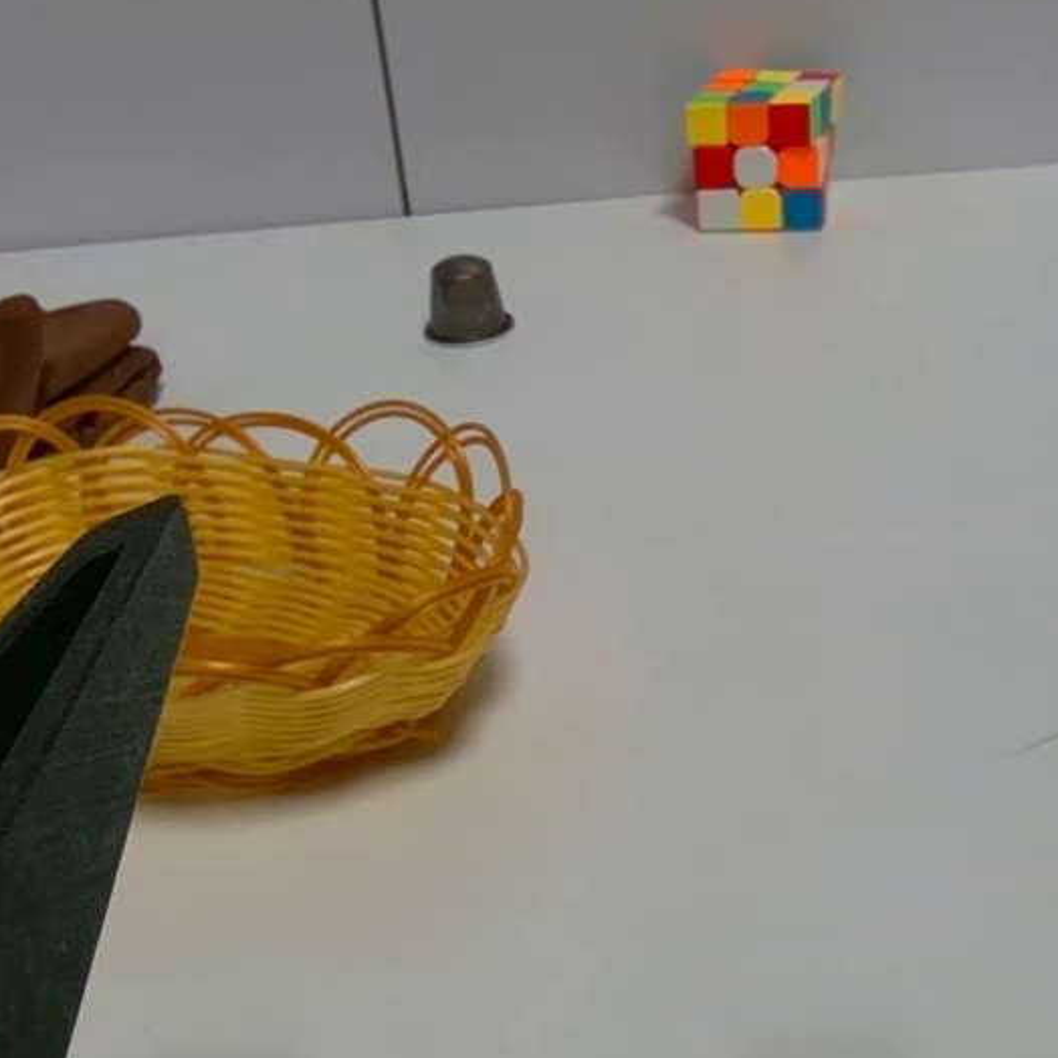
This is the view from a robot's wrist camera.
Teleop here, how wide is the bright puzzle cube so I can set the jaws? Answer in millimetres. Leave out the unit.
60
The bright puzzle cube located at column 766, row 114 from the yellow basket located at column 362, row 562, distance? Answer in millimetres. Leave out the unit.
323
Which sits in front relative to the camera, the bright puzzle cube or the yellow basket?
yellow basket
